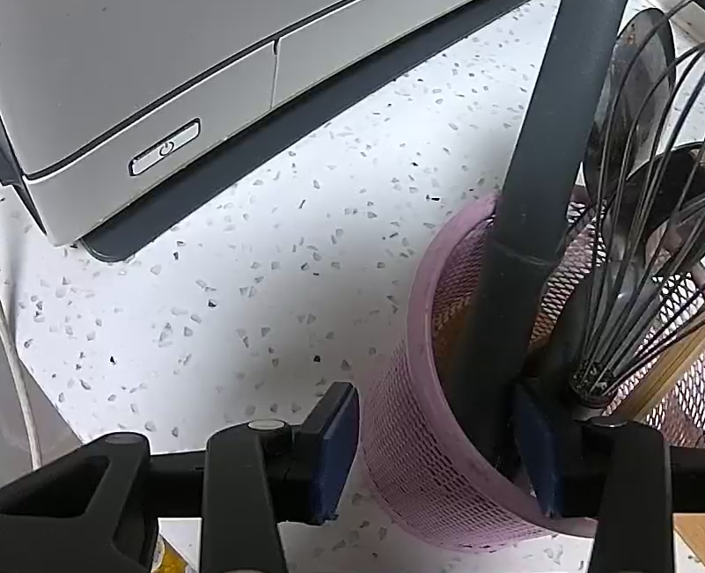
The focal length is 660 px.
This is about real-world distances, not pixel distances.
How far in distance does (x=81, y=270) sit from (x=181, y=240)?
41mm

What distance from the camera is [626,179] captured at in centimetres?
13.4

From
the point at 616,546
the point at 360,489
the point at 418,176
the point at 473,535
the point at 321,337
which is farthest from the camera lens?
the point at 418,176

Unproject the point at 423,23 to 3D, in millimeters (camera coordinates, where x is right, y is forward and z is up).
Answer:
(31, 284, 122)

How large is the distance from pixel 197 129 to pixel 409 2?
10.9 cm

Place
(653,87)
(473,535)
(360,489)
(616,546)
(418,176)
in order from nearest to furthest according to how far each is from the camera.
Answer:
(616,546)
(653,87)
(473,535)
(360,489)
(418,176)

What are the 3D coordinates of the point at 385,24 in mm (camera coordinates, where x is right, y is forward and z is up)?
(12, 259, 110)

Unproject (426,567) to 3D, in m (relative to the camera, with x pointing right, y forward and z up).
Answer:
(0.022, 0.204, -0.094)

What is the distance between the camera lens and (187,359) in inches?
8.82

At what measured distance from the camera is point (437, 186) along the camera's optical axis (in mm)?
274

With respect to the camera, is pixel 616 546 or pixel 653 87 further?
pixel 653 87

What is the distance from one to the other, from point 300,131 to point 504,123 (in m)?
0.10

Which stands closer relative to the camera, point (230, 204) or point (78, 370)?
point (78, 370)

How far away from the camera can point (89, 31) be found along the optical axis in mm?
146

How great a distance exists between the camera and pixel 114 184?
20.4cm

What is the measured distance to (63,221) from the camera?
0.20 m

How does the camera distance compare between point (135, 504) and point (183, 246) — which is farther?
point (183, 246)

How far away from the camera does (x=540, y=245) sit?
0.465ft

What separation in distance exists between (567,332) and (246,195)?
0.492 feet

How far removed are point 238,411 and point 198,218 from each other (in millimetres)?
77

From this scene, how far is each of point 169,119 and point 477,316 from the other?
0.12 m

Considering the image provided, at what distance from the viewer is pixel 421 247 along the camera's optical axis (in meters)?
0.26

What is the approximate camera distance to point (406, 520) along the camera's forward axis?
0.648 feet
